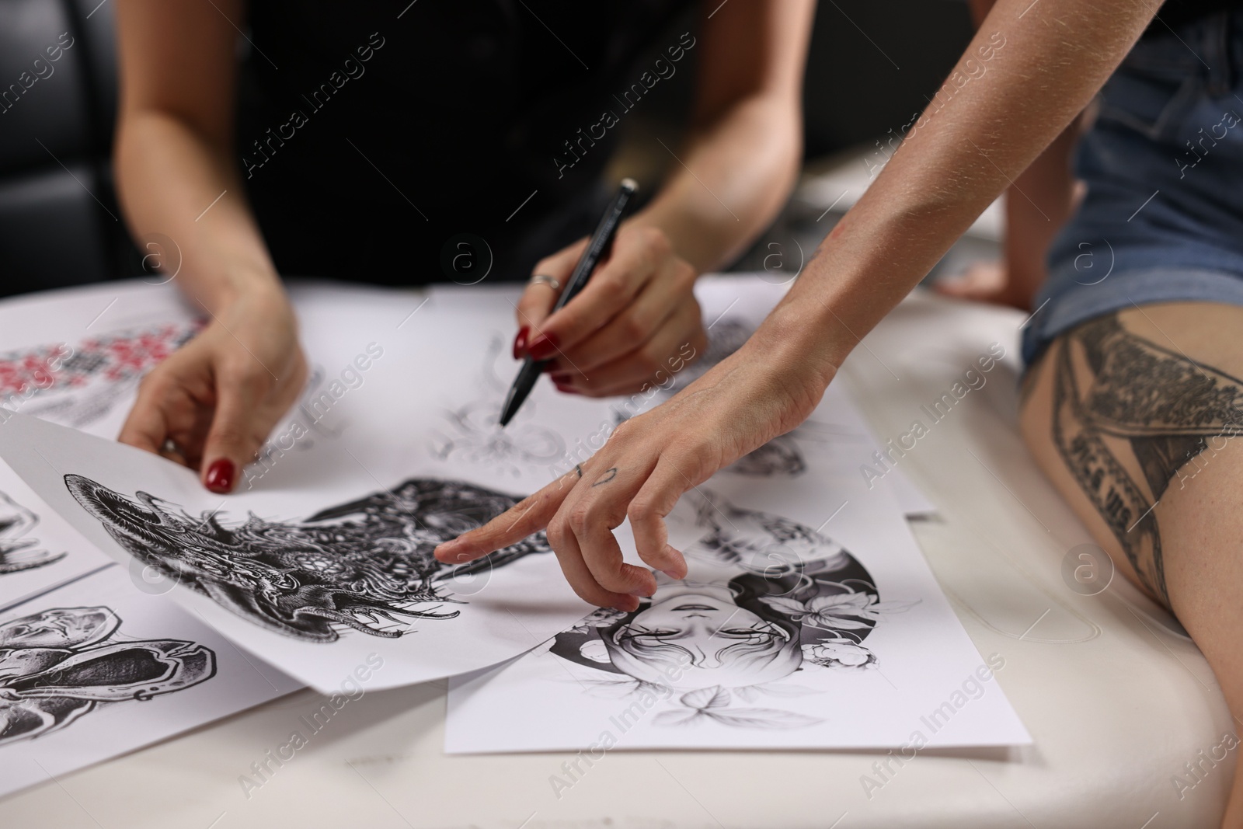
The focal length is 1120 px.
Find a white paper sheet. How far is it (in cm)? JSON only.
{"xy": [758, 640], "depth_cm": 41.8}
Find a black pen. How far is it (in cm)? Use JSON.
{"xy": [572, 291], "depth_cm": 52.3}
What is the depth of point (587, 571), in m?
0.422
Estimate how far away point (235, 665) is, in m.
0.400
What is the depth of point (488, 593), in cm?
43.8
